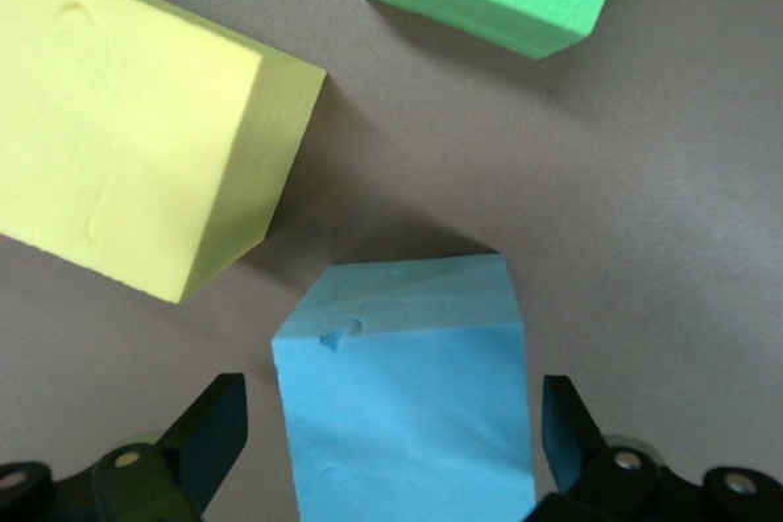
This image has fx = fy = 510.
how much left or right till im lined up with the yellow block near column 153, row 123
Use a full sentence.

The left-right offset of the yellow block near column 153, row 123 with respect to the end effector is 4.9 centimetres left.

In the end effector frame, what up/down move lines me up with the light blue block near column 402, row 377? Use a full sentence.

The up/down offset of the light blue block near column 402, row 377 from the tool axis, in the gripper's frame, is 2.7 centimetres up.

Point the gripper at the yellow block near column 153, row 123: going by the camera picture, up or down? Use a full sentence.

Pointing the TCP at the yellow block near column 153, row 123 means moving it in the image up.

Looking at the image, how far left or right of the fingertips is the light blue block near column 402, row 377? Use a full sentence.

Compared with the fingertips, the light blue block near column 402, row 377 sits off to the side by 0.5 centimetres right.

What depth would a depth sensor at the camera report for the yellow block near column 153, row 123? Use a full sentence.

The yellow block near column 153, row 123 is at a depth of 11.2 centimetres.

